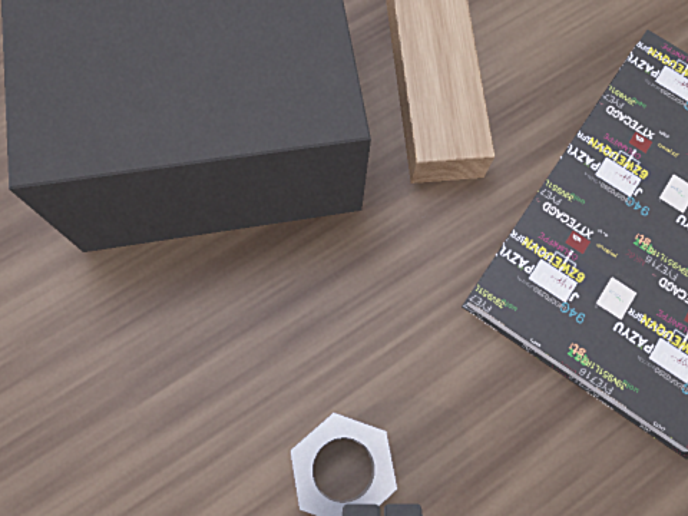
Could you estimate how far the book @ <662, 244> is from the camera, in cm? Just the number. 30.5
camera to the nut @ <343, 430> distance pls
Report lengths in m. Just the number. 0.273
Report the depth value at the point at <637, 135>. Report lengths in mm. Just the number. 320
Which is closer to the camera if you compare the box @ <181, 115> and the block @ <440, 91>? box
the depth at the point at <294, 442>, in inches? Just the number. 11.5
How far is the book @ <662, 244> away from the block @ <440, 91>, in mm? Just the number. 123
